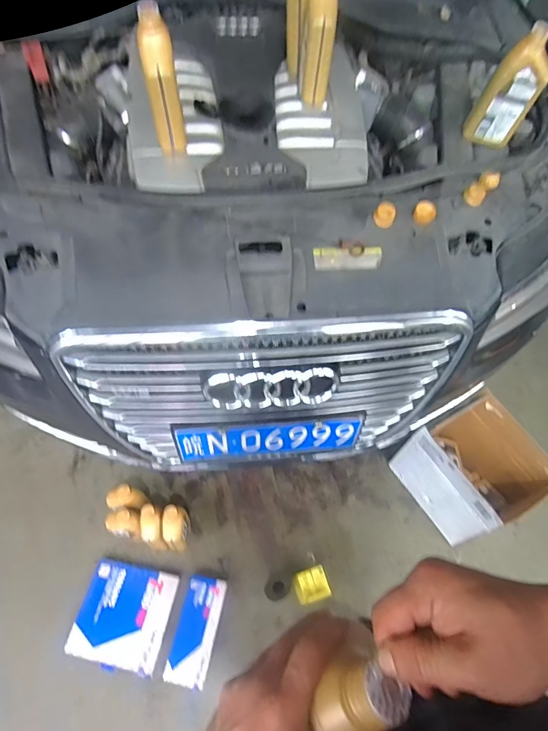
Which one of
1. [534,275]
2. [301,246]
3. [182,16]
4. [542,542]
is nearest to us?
[301,246]

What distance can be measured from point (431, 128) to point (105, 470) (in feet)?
4.56

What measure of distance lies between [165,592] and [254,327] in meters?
0.89

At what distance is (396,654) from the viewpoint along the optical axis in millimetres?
240

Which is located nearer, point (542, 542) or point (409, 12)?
point (409, 12)

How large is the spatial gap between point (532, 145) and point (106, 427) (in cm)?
121.8

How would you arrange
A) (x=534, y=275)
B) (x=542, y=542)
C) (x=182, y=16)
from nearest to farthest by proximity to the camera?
(x=534, y=275) < (x=182, y=16) < (x=542, y=542)

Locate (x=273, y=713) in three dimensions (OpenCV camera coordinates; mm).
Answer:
(-1, 224, 252)

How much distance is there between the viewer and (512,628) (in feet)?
0.72

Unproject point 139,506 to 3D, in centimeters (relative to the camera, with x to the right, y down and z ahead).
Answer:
(-39.4, 41.7, 119.9)

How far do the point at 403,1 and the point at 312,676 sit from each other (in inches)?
62.57

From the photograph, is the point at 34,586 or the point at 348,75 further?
the point at 34,586

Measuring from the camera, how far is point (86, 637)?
3.667 feet

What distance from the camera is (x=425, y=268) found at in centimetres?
89.9

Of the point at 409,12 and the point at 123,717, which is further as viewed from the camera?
the point at 409,12

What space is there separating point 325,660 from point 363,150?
0.99m

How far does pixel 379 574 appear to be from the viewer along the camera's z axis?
1.31 meters

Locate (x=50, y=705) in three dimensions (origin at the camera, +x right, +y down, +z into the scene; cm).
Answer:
(-61.6, 93.5, 107.3)

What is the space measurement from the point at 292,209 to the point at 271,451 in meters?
0.55

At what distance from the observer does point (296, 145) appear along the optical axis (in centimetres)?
98.5

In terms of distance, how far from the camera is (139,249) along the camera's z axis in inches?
32.19

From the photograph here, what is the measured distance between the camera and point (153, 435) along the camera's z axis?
97.7cm

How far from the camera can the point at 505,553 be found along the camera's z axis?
4.509 ft
